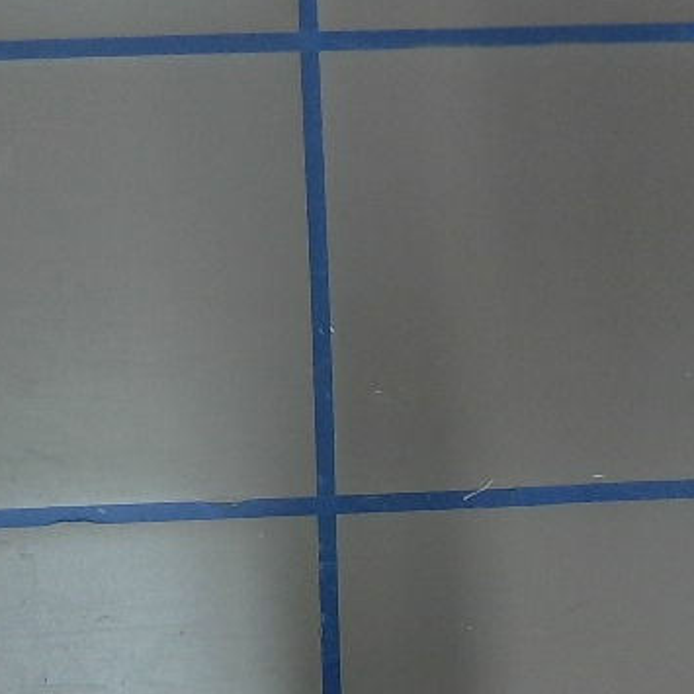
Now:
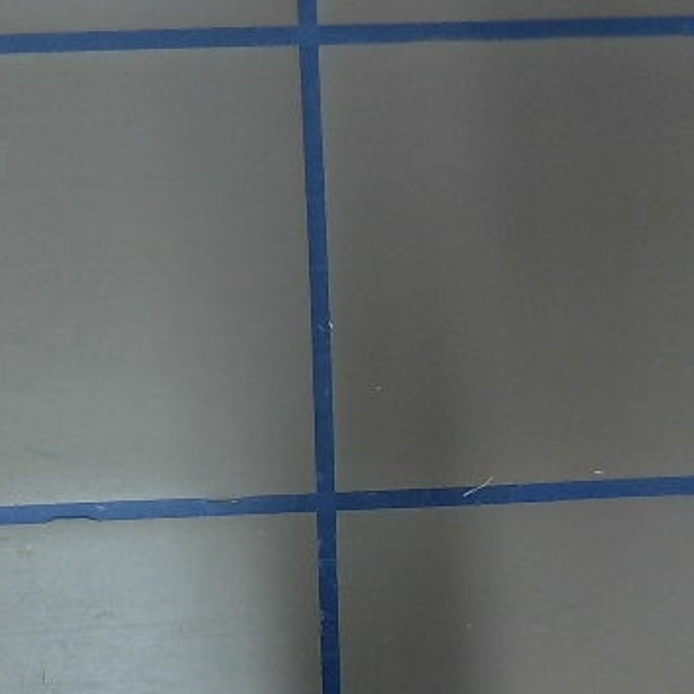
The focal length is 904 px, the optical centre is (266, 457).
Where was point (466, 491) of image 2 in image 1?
[465, 495]
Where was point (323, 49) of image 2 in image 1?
[324, 55]
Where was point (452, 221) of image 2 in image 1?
[452, 226]
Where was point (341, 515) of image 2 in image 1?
[341, 518]
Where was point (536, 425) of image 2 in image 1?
[536, 428]
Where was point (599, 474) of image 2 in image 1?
[598, 477]
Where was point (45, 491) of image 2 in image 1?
[47, 494]
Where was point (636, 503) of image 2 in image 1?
[635, 506]
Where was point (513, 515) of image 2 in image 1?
[512, 518]
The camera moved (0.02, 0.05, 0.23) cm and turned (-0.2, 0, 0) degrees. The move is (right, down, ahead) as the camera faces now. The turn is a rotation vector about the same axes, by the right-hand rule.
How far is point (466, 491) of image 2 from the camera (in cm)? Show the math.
Same point in image 1: (465, 495)
Lens distortion: small
With the camera's turn undone = (465, 495) rotated by (0.2, 0, 0) degrees = (465, 492)
Parallax in x = 465 - 466 = -1 px, too small to triangulate
Estimated depth: about 47.9 cm
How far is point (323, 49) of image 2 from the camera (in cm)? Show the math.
Same point in image 1: (324, 55)
Lens distortion: small
With the camera's turn undone = (324, 55) rotated by (0.2, 0, 0) degrees = (324, 51)
Parallax in y = 51 - 49 = 2 px, too small to triangulate
Estimated depth: about 46.3 cm
